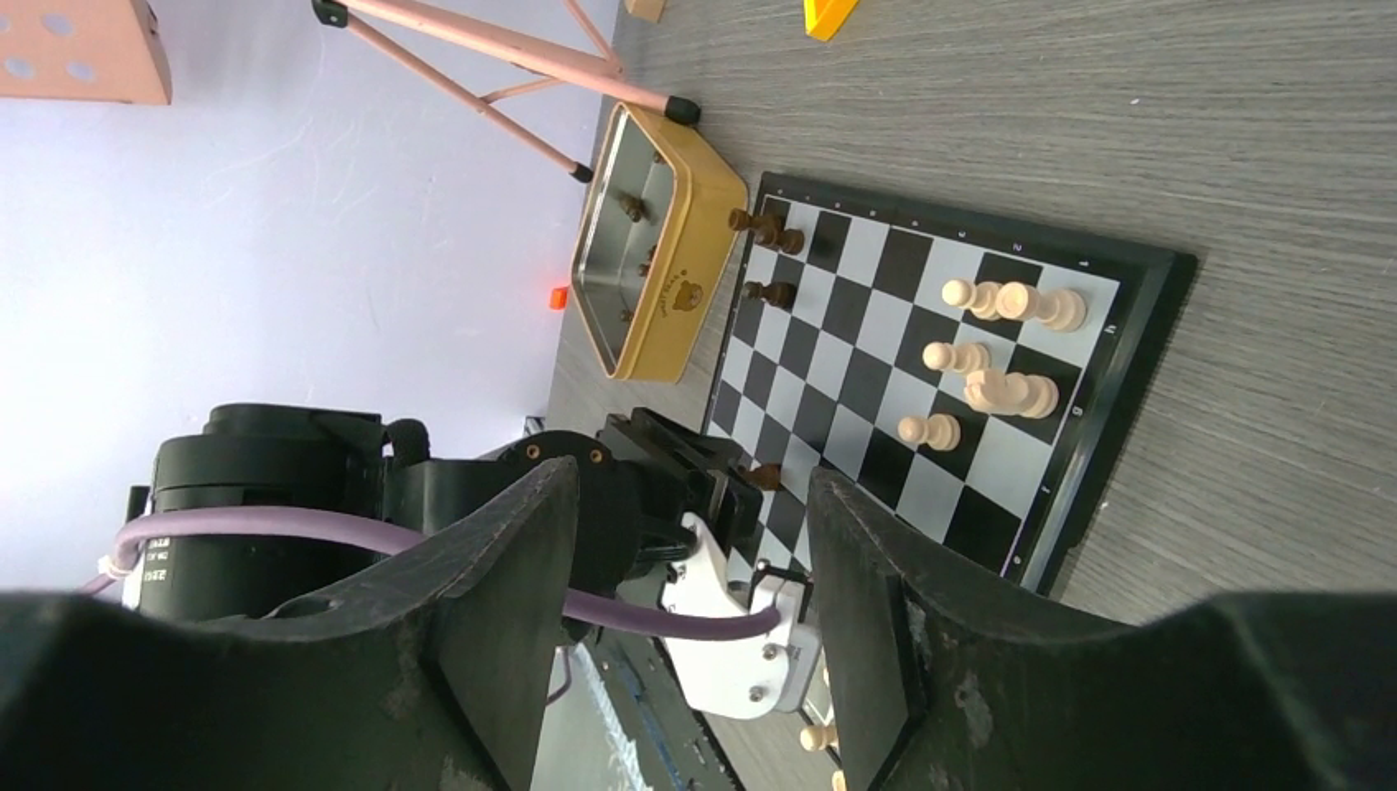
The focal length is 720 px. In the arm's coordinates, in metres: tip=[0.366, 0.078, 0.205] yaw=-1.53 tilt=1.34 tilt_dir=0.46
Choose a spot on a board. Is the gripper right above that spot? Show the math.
Board: at (822, 379)
Spot straight below the gripper: (1185, 507)
Offset right in the picture ≈ -0.173 m
Offset up in the picture ≈ 0.079 m
Picture right, in the arm's axes = (cos(yaw), sin(yaw)) = (cos(-1.53), sin(-1.53)) = (0.041, -0.999)
Picture up, in the arm's axes = (-sin(yaw), cos(yaw)) = (0.999, 0.041)
Move = offset right × picture right + offset up × picture up = -0.173 × (0.041, -0.999) + 0.079 × (0.999, 0.041) = (0.072, 0.176) m
Target = tip + move = (0.366, 0.078) + (0.072, 0.176) = (0.438, 0.254) m
Length of the move = √(0.072² + 0.176²) = 0.190 m
Lined up (within 0.02 m)? 0.190 ≥ 0.02, so no
